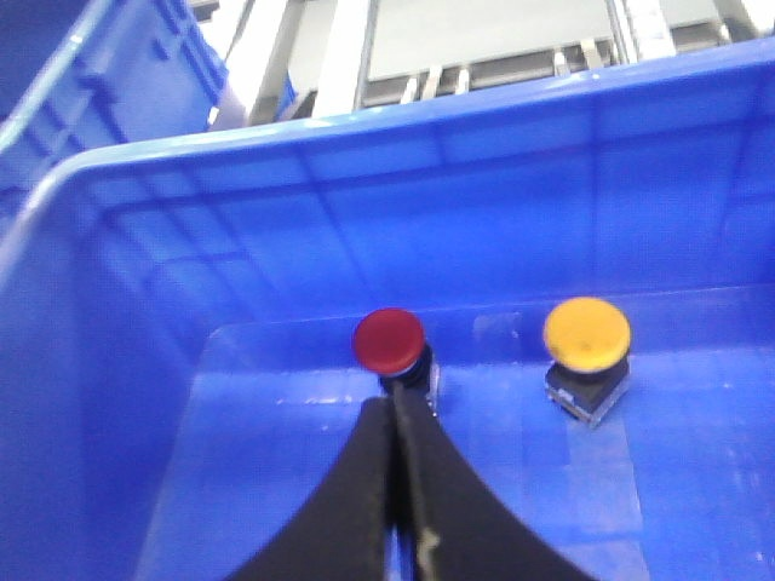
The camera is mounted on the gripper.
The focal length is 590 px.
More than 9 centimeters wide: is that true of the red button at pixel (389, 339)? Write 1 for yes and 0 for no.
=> 0
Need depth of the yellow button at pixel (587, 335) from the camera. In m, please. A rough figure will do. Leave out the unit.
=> 0.28
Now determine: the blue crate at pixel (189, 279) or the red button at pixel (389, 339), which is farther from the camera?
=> blue crate
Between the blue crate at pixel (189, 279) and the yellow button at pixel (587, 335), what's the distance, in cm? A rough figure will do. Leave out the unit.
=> 25
